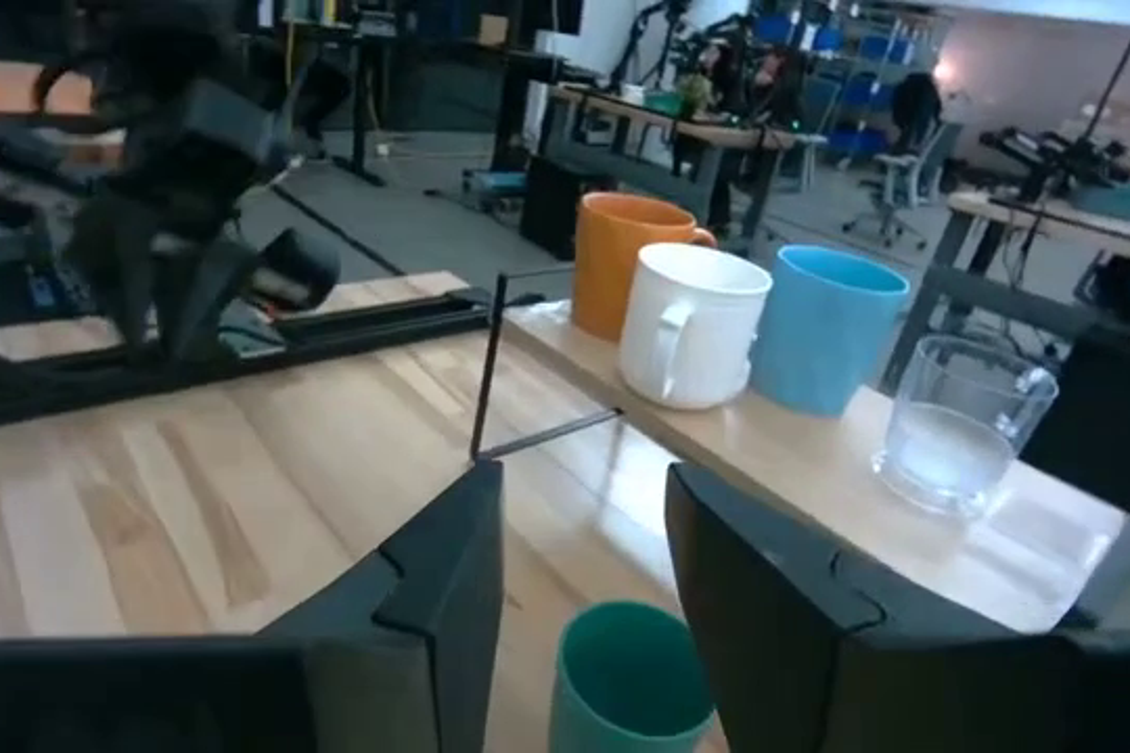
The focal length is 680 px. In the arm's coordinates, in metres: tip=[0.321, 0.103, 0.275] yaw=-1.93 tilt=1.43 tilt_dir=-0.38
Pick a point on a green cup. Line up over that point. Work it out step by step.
Green cup: at (633, 703)
Spot straight below the gripper: below the picture
Error right in the picture ≈ 0.074 m
Error up in the picture ≈ 0.151 m
Picture right, in the arm's axes = (cos(yaw), sin(yaw)) = (cos(-1.93), sin(-1.93)) = (-0.352, -0.936)
Picture up, in the arm's axes = (-sin(yaw), cos(yaw)) = (0.936, -0.352)
Move = error right × picture right + error up × picture up = 0.074 × (-0.352, -0.936) + 0.151 × (0.936, -0.352) = (0.115, -0.122) m
New position = tip + move = (0.321, 0.103) + (0.115, -0.122) = (0.436, -0.019) m
Length of the move = √(0.115² + (-0.122)²) = 0.168 m
Lined up before the move (within 0.02 m)? 0.168 ≥ 0.02, so no
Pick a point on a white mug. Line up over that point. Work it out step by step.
White mug: at (702, 289)
Spot straight below the gripper: below the picture
Error right in the picture ≈ 0.097 m
Error up in the picture ≈ 0.294 m
Picture right, in the arm's axes = (cos(yaw), sin(yaw)) = (cos(-1.93), sin(-1.93)) = (-0.352, -0.936)
Picture up, in the arm's axes = (-sin(yaw), cos(yaw)) = (0.936, -0.352)
Move = error right × picture right + error up × picture up = 0.097 × (-0.352, -0.936) + 0.294 × (0.936, -0.352) = (0.241, -0.194) m
New position = tip + move = (0.321, 0.103) + (0.241, -0.194) = (0.562, -0.091) m
Length of the move = √(0.241² + (-0.194)²) = 0.309 m
Lined up before the move (within 0.02 m)? 0.309 ≥ 0.02, so no
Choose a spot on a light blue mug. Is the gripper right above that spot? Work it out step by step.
Light blue mug: at (838, 295)
Spot straight below the gripper: below the picture
Error right in the picture ≈ 0.188 m
Error up in the picture ≈ 0.312 m
Picture right, in the arm's axes = (cos(yaw), sin(yaw)) = (cos(-1.93), sin(-1.93)) = (-0.352, -0.936)
Picture up, in the arm's axes = (-sin(yaw), cos(yaw)) = (0.936, -0.352)
Move = error right × picture right + error up × picture up = 0.188 × (-0.352, -0.936) + 0.312 × (0.936, -0.352) = (0.226, -0.286) m
New position = tip + move = (0.321, 0.103) + (0.226, -0.286) = (0.547, -0.183) m
Length of the move = √(0.226² + (-0.286)²) = 0.365 m
Lined up (within 0.02 m)? 0.365 ≥ 0.02, so no
